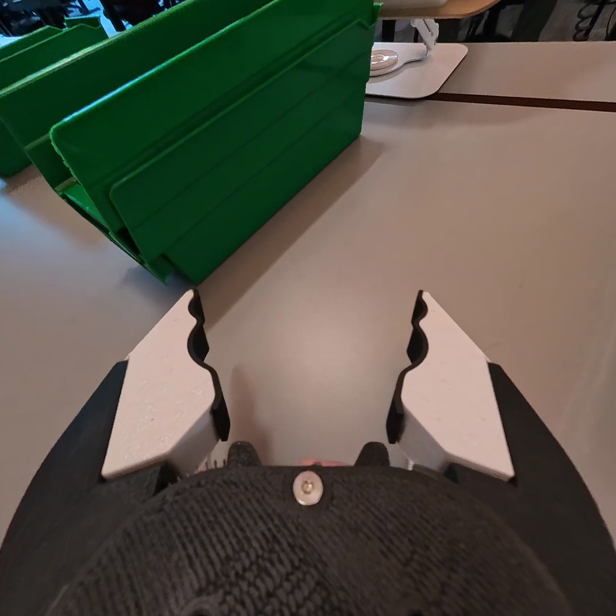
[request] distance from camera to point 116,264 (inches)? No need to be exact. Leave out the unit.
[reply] 10
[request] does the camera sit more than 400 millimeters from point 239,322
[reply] Nope.
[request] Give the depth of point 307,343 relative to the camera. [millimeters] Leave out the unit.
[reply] 187
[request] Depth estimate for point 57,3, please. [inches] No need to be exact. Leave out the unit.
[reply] 83
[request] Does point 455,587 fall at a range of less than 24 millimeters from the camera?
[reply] Nope.
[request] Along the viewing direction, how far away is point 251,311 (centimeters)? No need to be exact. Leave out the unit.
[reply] 21
